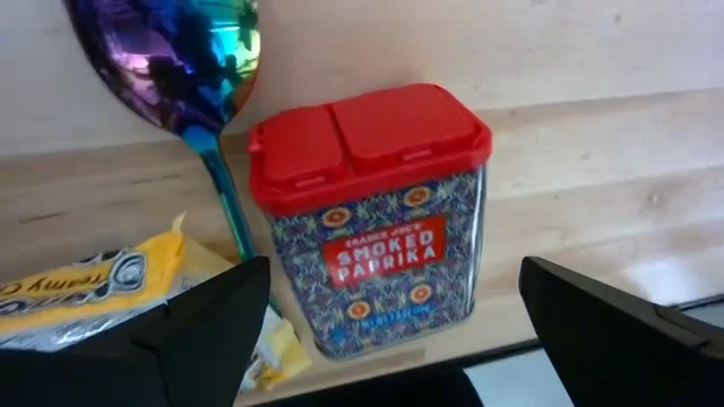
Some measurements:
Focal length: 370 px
Report fingertip-to-iridescent spoon at column 181, row 68 range. Tell me briefly. -> That's about 7.9 cm.
